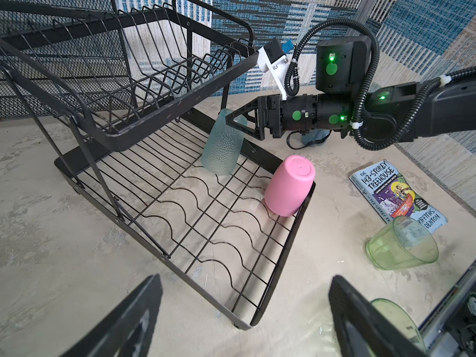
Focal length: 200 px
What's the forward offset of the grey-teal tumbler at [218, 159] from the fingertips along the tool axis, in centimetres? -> 33.5 cm
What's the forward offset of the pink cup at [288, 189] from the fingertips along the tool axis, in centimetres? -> 24.8 cm
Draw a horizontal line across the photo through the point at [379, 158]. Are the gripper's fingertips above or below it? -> Below
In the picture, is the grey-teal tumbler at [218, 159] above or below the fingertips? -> Above
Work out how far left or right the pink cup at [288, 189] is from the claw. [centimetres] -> Right by 7.6 cm
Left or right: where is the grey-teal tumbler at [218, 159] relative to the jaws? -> Left
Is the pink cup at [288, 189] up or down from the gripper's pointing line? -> Down
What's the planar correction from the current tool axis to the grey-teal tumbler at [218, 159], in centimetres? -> Left by 5.9 cm; down by 8.1 cm
